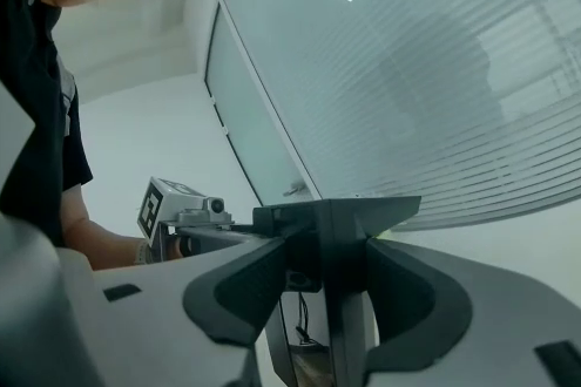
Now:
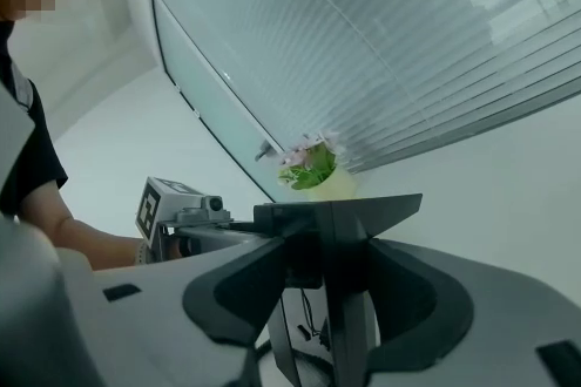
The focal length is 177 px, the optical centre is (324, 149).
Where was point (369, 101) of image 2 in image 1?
[421, 179]
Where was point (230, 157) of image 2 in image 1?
[247, 181]
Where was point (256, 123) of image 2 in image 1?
[300, 165]
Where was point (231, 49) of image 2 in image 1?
[299, 95]
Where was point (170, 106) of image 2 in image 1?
[201, 115]
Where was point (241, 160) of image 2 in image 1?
[259, 186]
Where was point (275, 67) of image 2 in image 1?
[342, 127]
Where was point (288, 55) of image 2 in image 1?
[360, 123]
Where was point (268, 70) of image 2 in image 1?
[333, 127]
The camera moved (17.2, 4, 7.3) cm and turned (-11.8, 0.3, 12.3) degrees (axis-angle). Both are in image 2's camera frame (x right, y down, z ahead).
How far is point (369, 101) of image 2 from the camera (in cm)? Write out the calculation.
Match in image 1: (421, 179)
Lens distortion: too large to triangulate
Depth by eye ~ 39.3 cm
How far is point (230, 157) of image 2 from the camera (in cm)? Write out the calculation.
Match in image 1: (247, 181)
Lens distortion: too large to triangulate
Depth by eye ~ 143.8 cm
